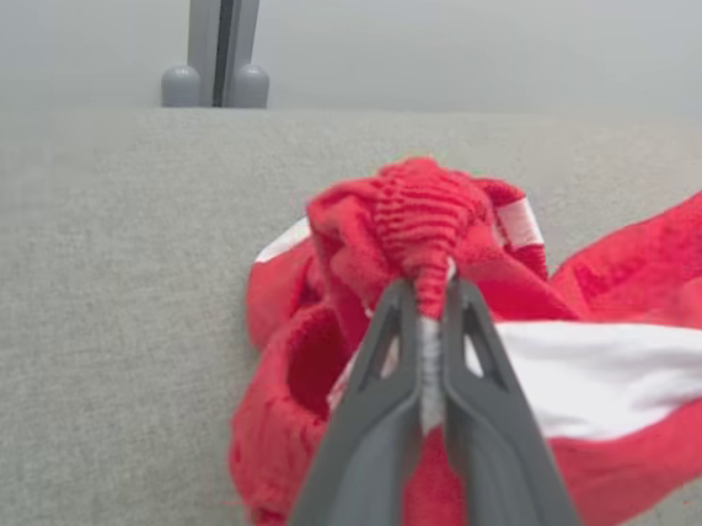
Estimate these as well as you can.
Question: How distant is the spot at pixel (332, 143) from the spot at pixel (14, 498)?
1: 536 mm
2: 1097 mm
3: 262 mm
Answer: 3

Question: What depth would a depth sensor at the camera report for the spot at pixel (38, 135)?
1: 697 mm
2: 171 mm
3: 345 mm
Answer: 3

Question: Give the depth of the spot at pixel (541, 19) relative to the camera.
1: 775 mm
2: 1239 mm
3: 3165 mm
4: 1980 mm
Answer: 1

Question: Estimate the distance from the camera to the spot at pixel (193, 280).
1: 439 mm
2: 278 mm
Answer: 2

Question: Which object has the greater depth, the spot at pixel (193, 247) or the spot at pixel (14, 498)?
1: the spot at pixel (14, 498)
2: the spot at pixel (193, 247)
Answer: 2

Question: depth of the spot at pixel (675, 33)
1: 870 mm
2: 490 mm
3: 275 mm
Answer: 1

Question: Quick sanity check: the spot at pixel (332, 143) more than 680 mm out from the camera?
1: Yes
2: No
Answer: 2

